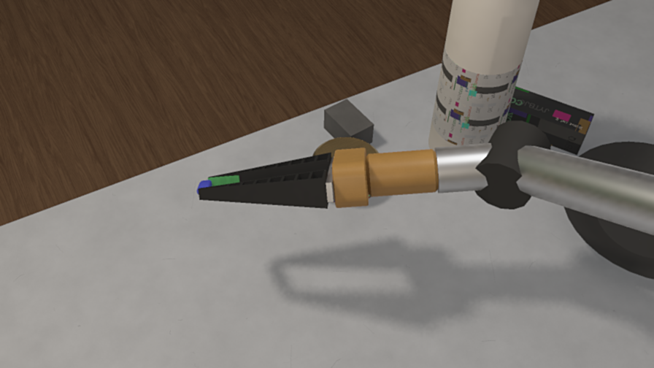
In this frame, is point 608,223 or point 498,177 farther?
point 608,223

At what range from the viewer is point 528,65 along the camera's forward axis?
106.7 cm

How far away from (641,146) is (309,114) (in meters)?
0.422

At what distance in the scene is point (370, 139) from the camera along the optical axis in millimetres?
954

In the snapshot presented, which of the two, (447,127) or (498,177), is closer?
(498,177)

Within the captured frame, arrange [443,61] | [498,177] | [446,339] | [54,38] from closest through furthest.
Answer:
1. [498,177]
2. [446,339]
3. [443,61]
4. [54,38]

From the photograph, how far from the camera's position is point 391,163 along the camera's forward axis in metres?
0.702

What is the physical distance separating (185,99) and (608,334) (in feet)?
5.109

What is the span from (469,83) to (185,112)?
4.512ft

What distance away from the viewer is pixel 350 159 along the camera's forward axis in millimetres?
700

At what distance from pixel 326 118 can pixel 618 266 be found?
387mm

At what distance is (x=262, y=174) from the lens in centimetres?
74.9

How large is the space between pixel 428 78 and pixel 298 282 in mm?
378

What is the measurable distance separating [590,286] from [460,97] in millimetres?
254

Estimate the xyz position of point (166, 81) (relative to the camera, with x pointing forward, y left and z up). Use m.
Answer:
(2.171, 0.463, 0.296)

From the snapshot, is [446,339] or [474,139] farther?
[474,139]

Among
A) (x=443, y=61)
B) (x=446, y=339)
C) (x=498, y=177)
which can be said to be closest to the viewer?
(x=498, y=177)

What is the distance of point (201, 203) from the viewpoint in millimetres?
890

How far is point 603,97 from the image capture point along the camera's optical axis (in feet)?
3.366

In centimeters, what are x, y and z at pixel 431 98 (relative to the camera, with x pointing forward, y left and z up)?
(101.7, -14.1, 11.5)

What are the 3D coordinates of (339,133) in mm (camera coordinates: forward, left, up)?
(945, -16, 64)

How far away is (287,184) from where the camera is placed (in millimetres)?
683

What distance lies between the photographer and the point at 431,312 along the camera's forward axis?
0.800 meters
